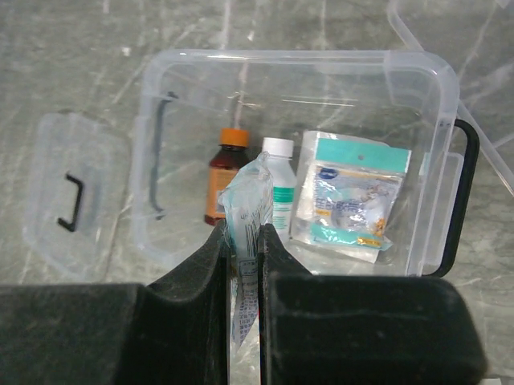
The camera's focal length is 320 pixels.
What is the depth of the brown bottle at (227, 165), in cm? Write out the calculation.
Real span ~ 9.9 cm
Endpoints: (207, 222), (241, 129)
Apparent span = sqrt((241 - 207)**2 + (222 - 129)**2) = 99 px
Distance from the camera = focal length * real span / apparent span = 320 * 9.9 / 99 = 32.0 cm
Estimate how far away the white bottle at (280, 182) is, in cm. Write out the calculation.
Real span ~ 10.3 cm
Endpoints: (277, 138), (284, 241)
Apparent span = sqrt((284 - 277)**2 + (241 - 138)**2) = 103 px
Distance from the camera = focal length * real span / apparent span = 320 * 10.3 / 103 = 32.0 cm
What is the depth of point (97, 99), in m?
0.435
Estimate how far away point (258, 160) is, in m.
0.170
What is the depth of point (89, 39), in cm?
43.3
